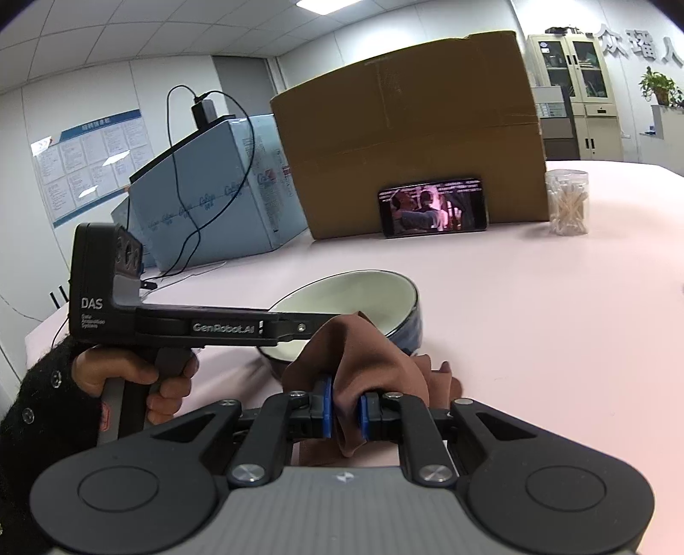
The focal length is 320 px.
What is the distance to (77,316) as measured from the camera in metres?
0.143

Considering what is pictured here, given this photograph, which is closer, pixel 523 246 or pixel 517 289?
pixel 517 289

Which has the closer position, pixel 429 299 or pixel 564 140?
pixel 429 299

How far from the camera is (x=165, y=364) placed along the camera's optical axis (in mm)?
196

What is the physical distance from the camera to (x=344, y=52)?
3264 millimetres

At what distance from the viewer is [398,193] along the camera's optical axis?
0.465 meters

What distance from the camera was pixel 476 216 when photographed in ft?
1.376

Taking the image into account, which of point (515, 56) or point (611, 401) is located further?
point (515, 56)

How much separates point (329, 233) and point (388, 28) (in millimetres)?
4056

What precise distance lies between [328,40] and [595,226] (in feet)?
14.819

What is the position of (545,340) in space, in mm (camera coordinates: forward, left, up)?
(201, -145, -28)

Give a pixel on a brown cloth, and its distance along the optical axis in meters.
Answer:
[368,345], 0.121 meters

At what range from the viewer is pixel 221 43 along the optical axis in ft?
8.112

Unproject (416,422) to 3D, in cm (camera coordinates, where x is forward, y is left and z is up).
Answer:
(7.7, -1.8, -3.1)

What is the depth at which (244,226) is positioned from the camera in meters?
0.610

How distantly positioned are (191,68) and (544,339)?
12.735 feet

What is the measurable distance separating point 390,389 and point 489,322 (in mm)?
159

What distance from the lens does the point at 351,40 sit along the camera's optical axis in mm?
3138
